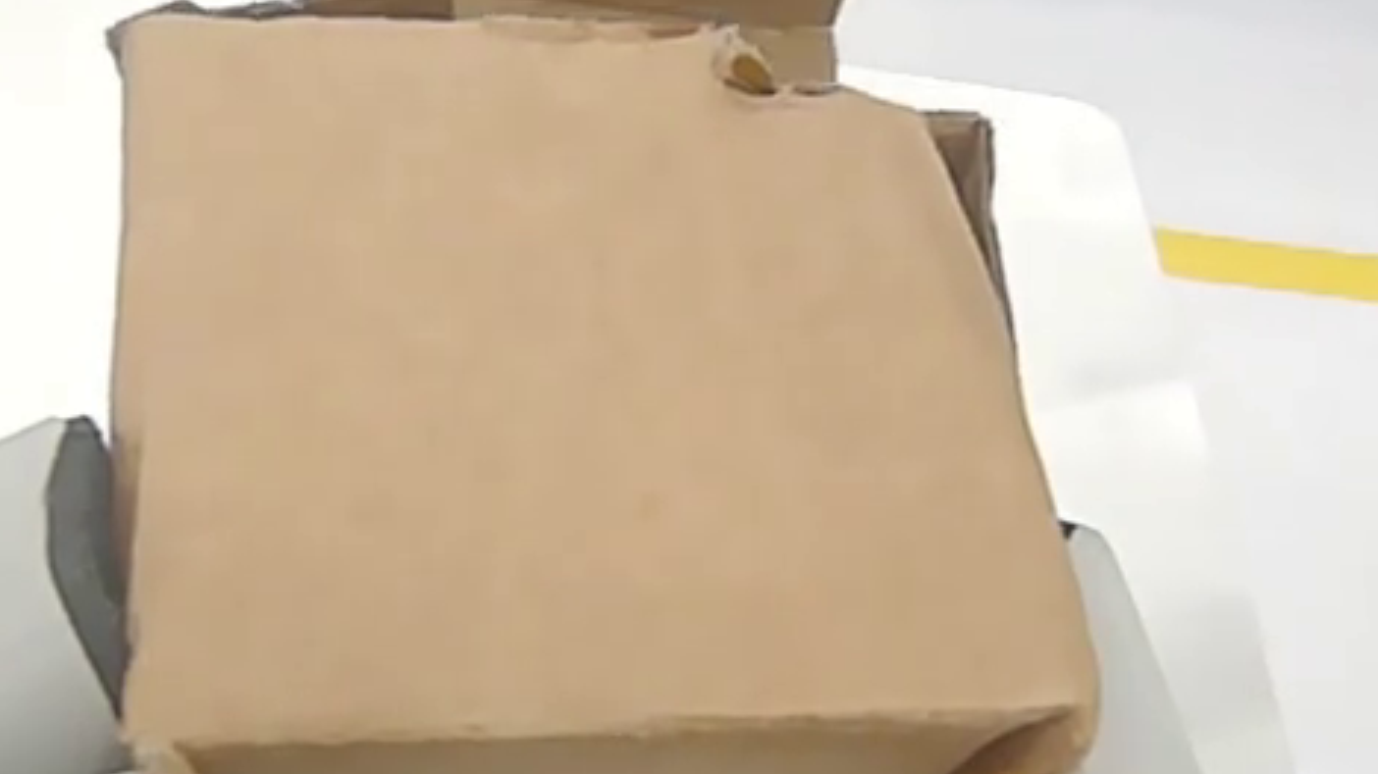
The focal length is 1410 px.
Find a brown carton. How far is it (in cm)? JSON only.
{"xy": [608, 610], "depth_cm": 10.0}
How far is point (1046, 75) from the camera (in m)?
1.996
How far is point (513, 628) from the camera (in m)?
0.099
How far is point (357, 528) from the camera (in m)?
0.105
